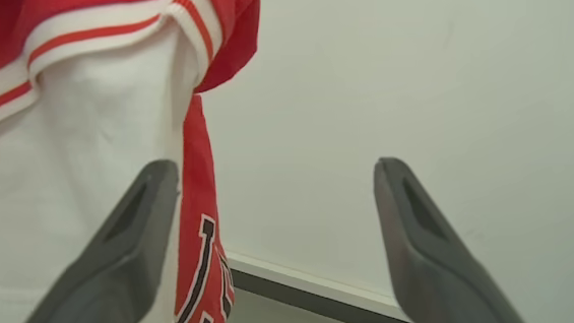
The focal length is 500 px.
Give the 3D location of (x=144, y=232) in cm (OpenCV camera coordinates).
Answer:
(-2.7, 1.3, 9.2)

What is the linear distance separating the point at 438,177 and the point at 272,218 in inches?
10.92

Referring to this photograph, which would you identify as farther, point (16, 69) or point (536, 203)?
point (536, 203)

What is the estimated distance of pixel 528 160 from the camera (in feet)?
1.905

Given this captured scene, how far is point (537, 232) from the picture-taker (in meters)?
0.606

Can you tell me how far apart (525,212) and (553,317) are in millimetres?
156

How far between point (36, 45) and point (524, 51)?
1.698ft

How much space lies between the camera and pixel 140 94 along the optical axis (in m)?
0.160

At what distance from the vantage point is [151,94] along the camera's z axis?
0.160m

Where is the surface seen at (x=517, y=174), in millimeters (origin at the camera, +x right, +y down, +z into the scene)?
(281, 15, 591)

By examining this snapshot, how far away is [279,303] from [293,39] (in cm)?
46.2

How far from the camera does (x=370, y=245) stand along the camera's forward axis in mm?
727

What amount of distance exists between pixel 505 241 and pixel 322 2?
38.7cm

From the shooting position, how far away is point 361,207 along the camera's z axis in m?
0.709

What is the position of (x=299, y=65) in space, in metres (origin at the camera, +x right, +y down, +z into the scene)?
(0.017, -0.131, 0.668)

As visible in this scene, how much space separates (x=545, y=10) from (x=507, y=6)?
1.50 inches

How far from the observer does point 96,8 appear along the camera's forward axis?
0.164 metres

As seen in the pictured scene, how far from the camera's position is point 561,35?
51.8 centimetres

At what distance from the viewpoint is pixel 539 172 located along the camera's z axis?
57.9cm
